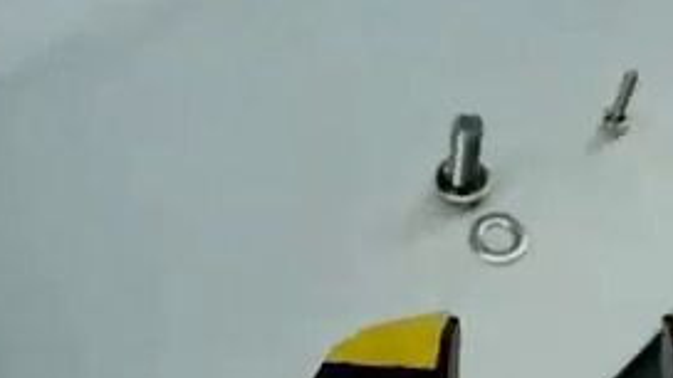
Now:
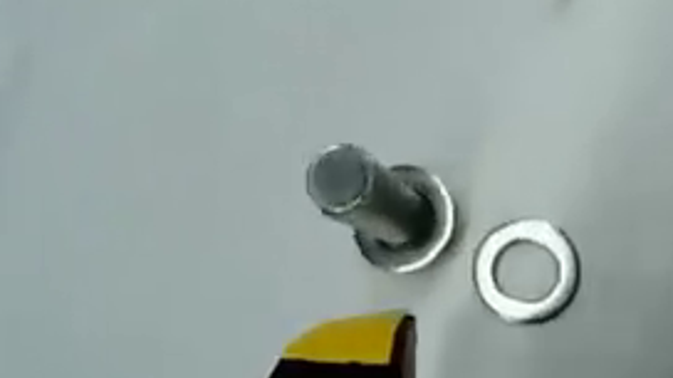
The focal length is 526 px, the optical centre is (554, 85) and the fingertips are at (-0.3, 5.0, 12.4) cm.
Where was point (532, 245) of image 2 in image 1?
[509, 230]
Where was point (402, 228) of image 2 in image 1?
[462, 178]
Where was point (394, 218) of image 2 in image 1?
[465, 169]
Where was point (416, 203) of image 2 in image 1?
[478, 170]
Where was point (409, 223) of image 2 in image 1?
[471, 173]
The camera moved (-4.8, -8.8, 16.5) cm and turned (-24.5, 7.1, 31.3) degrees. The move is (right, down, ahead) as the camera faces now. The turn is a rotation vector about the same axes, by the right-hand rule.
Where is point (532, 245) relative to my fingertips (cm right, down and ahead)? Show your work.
Match in image 1: (509, 230)
Lens distortion: small
Without the rotation = (509, 230) rotated by (24.5, -7.1, -31.3) degrees = (468, 32)
Parallax in y = 32 - 245 = -213 px
Pixels from centre = 32 - 85 = -53 px
Depth = (focal length * move down - pixels from centre * move ahead) / parallax = (526 * (-8.8) - (-53) * 16.5) / (-213) = (-4628.8 - (-874.5)) / (-213) = -3754.3 / (-213) = 17.6 cm
Right of the camera ~ -0.8 cm
Down from the camera ~ 5.6 cm
From the fingertips = (right, down, depth) - fingertips = (-0.8, 5.6, 17.6) - (-0.3, 5.0, 12.4) = (-0.5, 0.6, 5.2) cm
Between the fingers? no
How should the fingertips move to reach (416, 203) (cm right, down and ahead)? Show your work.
Match in image 1: (478, 170)
Lens distortion: small
Without the rotation = (478, 170) rotated by (24.5, -7.1, -31.3) degrees = (407, -2)
Parallax in y = -2 - 203 = -205 px
Pixels from centre = -2 - 85 = -87 px
Depth = (focal length * move down - pixels from centre * move ahead) / parallax = (526 * (-8.8) - (-87) * 16.5) / (-205) = (-4628.8 - (-1435.5)) / (-205) = -3193.3 / (-205) = 15.6 cm
Right of the camera ~ -4.3 cm
Down from the camera ~ 3.7 cm
From the fingertips = (right, down, depth) - fingertips = (-4.3, 3.7, 15.6) - (-0.3, 5.0, 12.4) = (-4.0, -1.3, 3.2) cm
Between the fingers? no
